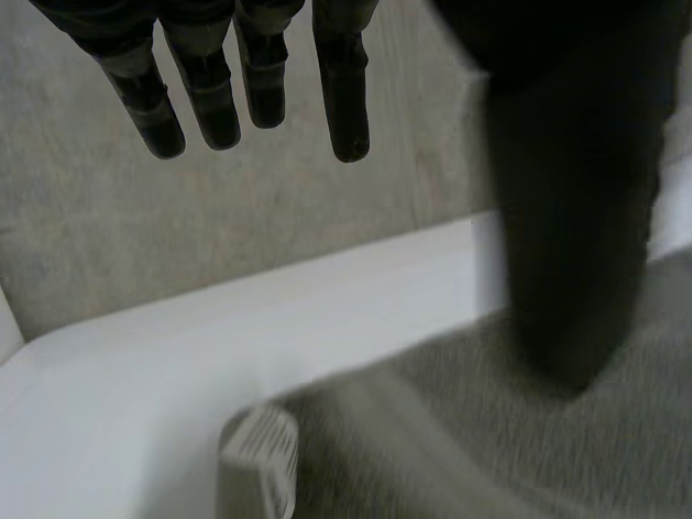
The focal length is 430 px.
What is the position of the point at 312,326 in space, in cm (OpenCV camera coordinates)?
(-3.3, 6.6, 42.8)

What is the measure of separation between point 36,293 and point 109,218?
5.20 inches

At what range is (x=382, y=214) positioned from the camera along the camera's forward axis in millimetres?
660

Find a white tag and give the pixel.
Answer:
(261, 463)

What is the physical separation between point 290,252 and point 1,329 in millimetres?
360

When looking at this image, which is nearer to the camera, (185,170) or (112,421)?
(112,421)

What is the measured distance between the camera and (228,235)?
603mm

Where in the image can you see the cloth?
(513, 446)

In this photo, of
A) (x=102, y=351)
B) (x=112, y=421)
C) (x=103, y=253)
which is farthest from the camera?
(x=103, y=253)

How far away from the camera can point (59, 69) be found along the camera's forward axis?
1.681 ft

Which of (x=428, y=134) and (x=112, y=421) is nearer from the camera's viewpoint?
(x=112, y=421)

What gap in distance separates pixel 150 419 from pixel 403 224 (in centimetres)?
45.6

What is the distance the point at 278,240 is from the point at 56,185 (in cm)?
28.5

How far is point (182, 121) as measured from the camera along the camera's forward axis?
1.830ft

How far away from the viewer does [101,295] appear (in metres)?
0.57

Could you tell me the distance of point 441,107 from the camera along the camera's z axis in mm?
654

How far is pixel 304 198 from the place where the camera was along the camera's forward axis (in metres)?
0.62

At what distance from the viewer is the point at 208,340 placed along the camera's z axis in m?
0.44

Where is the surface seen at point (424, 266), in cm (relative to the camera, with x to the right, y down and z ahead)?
(9.5, 0.9, 52.5)
